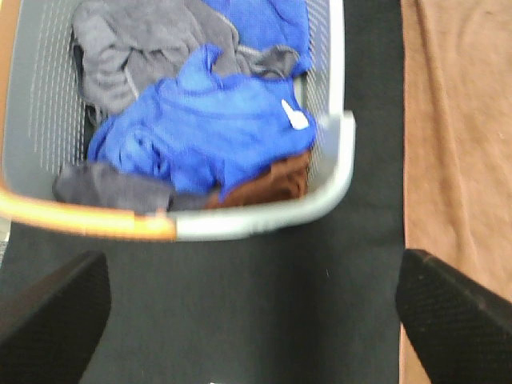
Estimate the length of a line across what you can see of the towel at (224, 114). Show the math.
Actual size ≈ 18.5 cm
Opposite edges: (128, 172), (285, 79)
Size in pixels = √((285 - 128)² + (172 - 79)²) = 182 px
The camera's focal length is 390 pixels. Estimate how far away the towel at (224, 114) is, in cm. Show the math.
Distance = focal length × actual size / size in pixels = 390 × 18.5 / 182 = 39.6 cm
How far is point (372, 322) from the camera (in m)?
0.427
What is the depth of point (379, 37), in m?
0.532
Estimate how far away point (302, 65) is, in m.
0.425
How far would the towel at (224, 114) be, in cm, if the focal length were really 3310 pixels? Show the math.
Distance = focal length × actual size / size in pixels = 3310 × 18.5 / 182 = 336.5 cm
